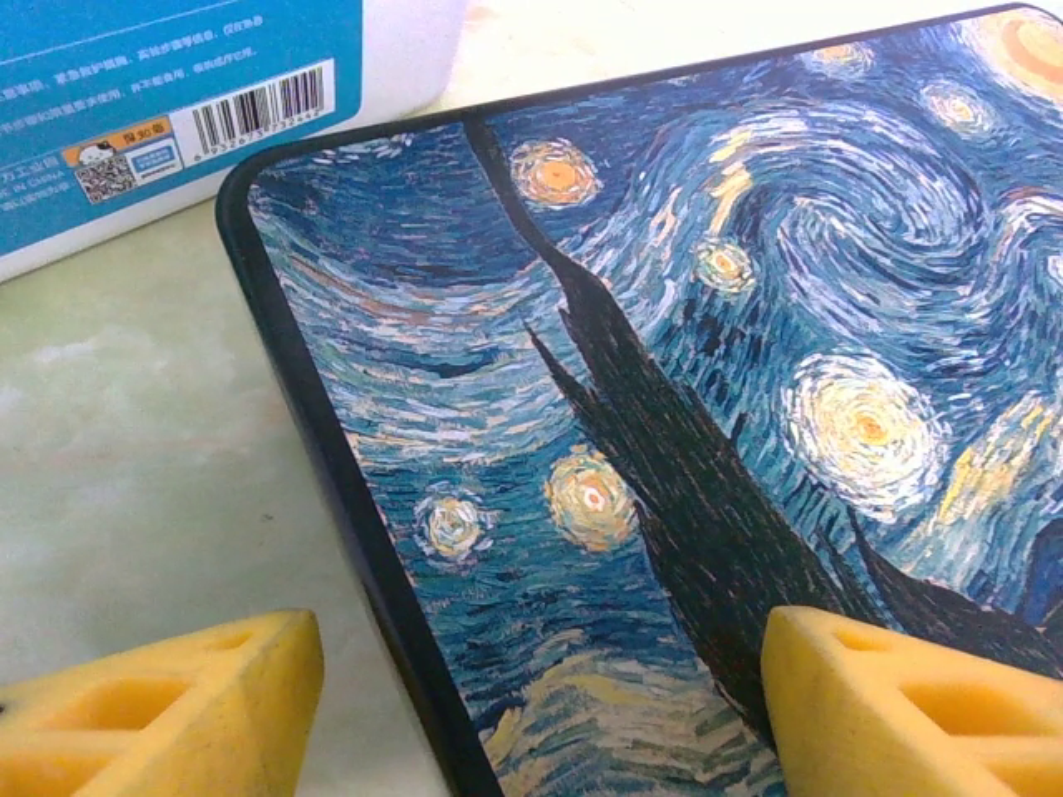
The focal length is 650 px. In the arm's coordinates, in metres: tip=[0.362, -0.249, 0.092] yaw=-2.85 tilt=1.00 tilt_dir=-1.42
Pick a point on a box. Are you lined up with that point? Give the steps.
Box: pixel (166, 103)
Where the gripper would land if lowered straight down: (538, 602)
Error right in the image ≈ -0.088 m
Error up in the image ≈ 0.117 m
Image right, in the arm's axes = (cos(yaw), sin(yaw)) = (cos(-2.85), sin(-2.85)) = (-0.958, -0.287)
Image up, in the arm's axes = (-sin(yaw), cos(yaw)) = (0.287, -0.958)
Move = error right × image right + error up × image up = -0.088 × (-0.958, -0.287) + 0.117 × (0.287, -0.958) = (0.118, -0.087) m
Goal = tip + move = (0.362, -0.249) + (0.118, -0.087) = (0.480, -0.336) m
Length of the move = √(0.118² + (-0.087)²) = 0.147 m
Lined up (within 0.02 m)? 0.147 ≥ 0.02, so no
